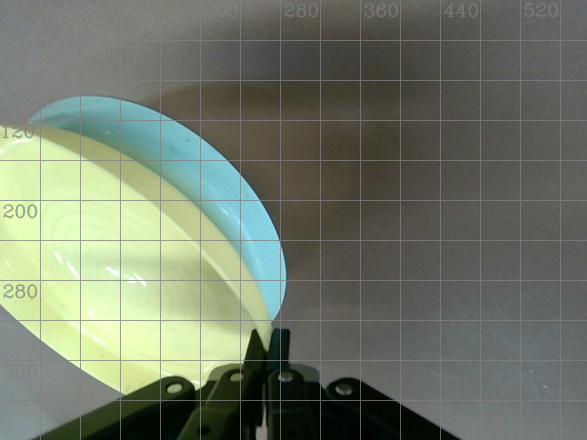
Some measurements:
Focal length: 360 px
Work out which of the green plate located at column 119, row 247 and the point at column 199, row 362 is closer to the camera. The green plate located at column 119, row 247
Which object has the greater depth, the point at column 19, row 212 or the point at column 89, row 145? The point at column 19, row 212
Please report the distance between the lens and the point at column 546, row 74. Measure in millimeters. 121 mm
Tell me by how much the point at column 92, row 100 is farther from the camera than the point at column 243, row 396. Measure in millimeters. 37 mm
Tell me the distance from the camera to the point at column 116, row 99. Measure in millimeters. 144 mm
